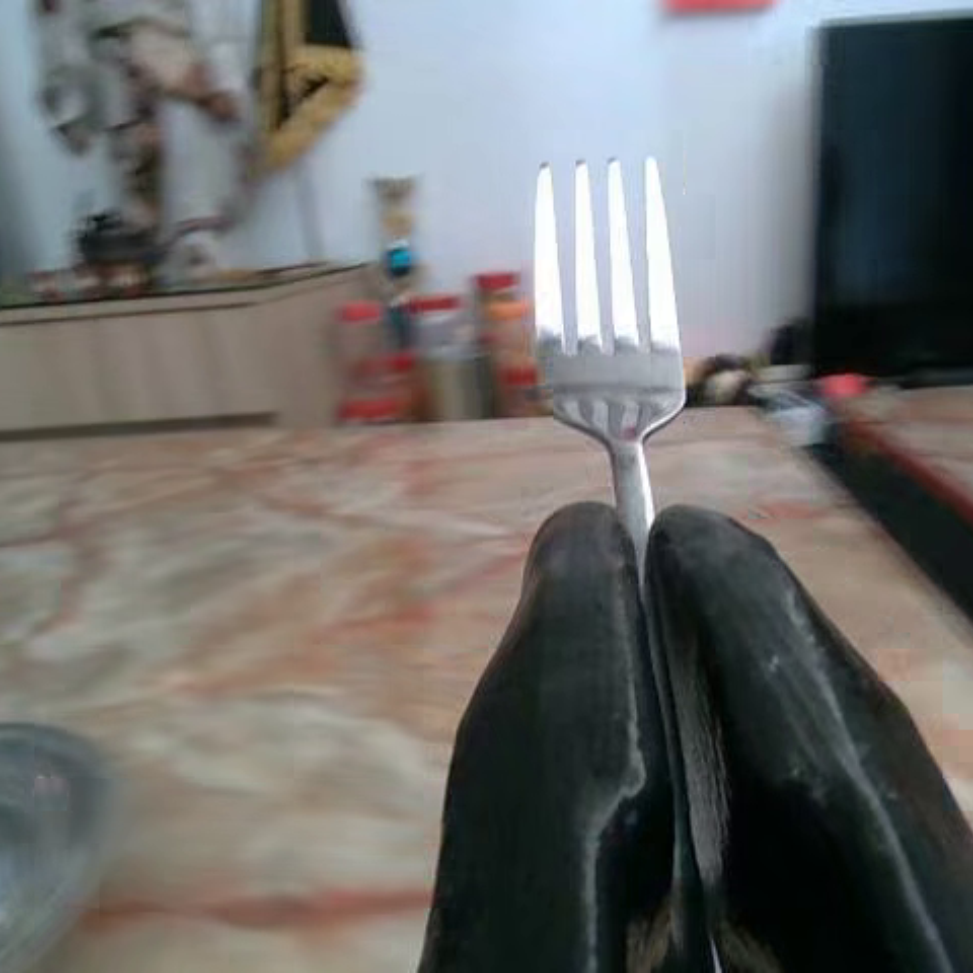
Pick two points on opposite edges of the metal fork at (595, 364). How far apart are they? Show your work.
Real size: about 2.2 cm
Edge pixels: (540, 370), (679, 355)
Size in pixels = sqrt((679 - 540)^2 + (370 - 355)^2) = 140 px
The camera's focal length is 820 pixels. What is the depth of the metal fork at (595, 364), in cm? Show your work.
Depth = focal length * real size / size in pixels = 820 * 2.2 / 140 = 12.9 cm
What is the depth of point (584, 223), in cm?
13.8
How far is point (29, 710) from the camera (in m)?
0.428
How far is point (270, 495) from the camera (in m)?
0.780
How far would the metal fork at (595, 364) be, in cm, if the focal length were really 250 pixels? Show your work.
Depth = focal length * real size / size in pixels = 250 * 2.2 / 140 = 3.9 cm
